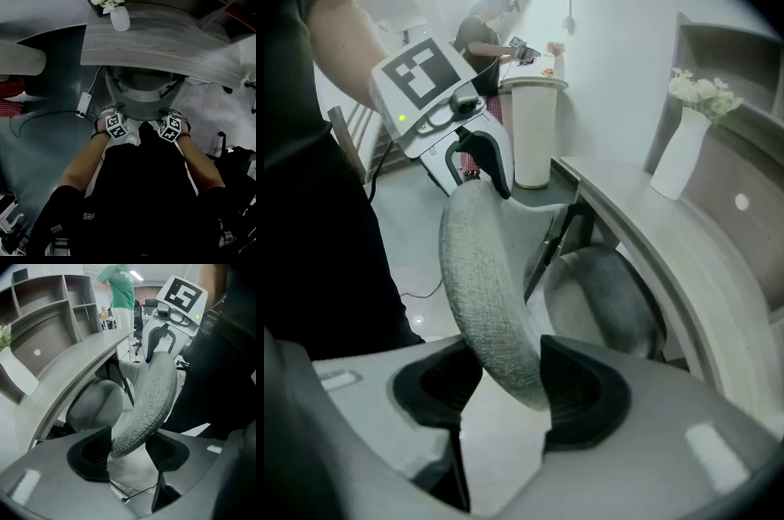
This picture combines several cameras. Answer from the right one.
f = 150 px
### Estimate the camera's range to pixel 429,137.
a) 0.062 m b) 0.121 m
b

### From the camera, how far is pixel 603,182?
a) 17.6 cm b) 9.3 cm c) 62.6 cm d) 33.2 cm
d

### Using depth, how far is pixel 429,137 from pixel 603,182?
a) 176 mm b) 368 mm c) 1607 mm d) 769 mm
b

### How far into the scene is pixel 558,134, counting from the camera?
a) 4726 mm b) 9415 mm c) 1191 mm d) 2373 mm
c

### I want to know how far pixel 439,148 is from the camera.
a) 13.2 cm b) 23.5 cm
a

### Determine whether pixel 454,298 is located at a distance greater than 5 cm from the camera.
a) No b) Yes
b

